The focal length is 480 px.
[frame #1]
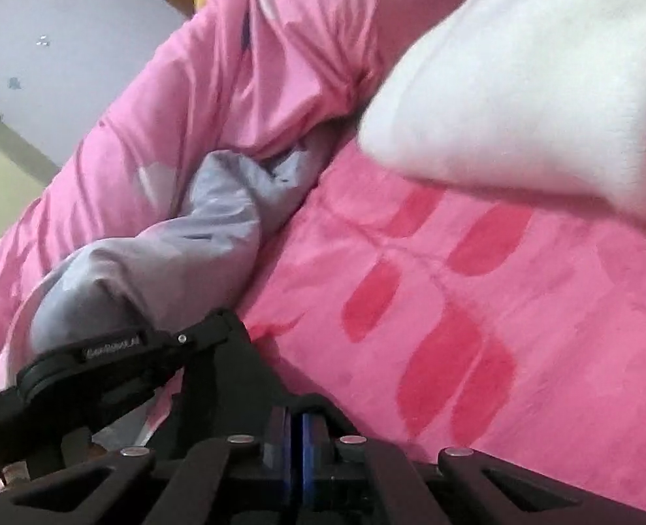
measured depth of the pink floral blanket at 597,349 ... 12.2 centimeters
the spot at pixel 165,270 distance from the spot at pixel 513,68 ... 29.6 centimeters
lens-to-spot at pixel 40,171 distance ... 194.7 centimeters
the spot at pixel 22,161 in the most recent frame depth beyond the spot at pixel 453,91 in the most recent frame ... 168.3 centimeters
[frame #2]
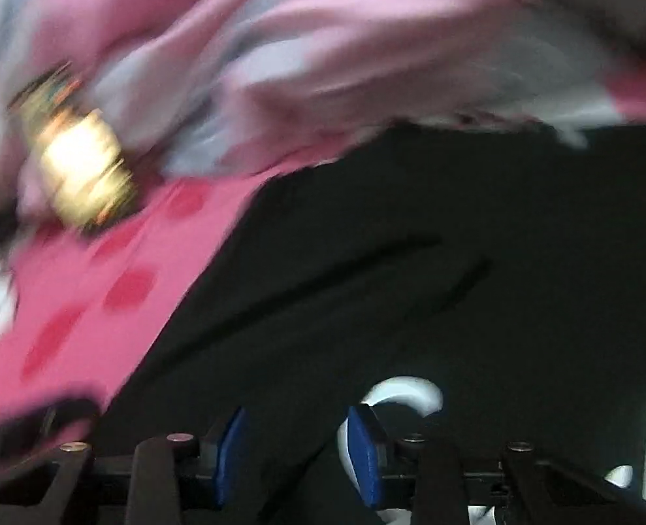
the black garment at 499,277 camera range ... 19.4 centimeters
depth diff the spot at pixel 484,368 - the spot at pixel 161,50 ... -15.8 centimeters
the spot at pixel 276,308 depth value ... 22.9 centimeters
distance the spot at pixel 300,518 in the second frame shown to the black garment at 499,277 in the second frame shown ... 12.2 centimeters
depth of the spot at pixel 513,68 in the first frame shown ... 15.7 centimeters
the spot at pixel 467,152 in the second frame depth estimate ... 26.2 centimeters
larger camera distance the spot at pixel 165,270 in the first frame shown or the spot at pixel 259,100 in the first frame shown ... the spot at pixel 259,100 in the first frame shown
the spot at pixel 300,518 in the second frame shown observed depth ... 15.1 centimeters
